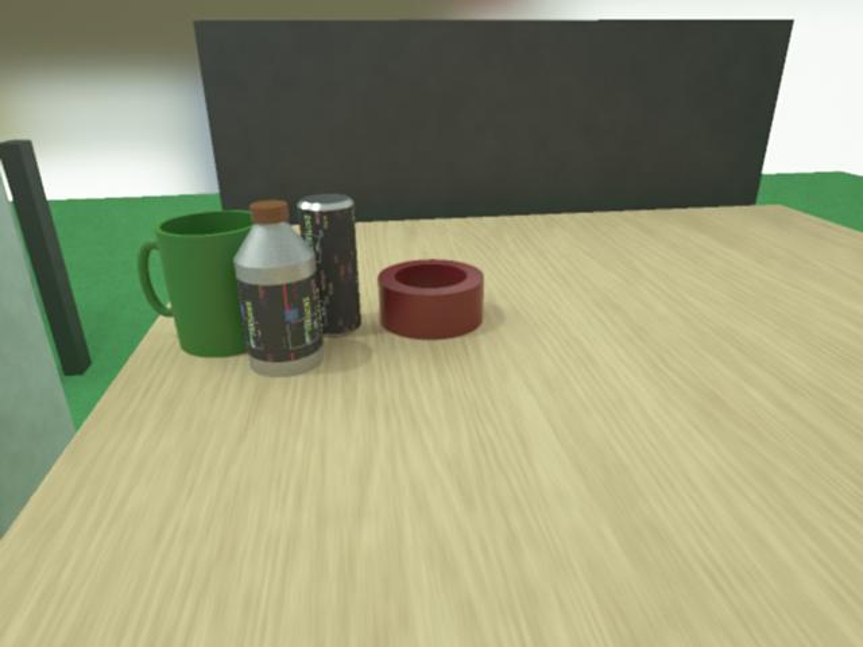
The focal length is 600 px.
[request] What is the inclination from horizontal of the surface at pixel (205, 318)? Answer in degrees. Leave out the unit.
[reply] 89
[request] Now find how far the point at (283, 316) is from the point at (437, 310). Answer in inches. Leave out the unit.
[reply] 6
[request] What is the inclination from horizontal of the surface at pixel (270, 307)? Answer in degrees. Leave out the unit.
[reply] 90
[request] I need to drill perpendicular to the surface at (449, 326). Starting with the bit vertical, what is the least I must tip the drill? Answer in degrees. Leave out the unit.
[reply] 90
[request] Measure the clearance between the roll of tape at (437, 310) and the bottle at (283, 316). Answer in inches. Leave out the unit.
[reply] 3
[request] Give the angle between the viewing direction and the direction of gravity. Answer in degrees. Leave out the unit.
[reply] 66
